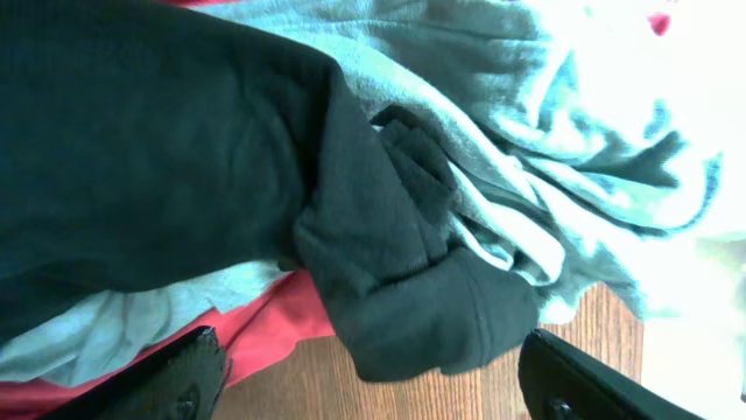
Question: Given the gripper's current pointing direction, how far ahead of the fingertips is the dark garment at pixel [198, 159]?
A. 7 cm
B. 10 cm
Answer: A

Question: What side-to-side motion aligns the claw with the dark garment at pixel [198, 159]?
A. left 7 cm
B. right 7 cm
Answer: A

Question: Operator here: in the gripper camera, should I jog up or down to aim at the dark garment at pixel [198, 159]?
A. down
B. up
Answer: B

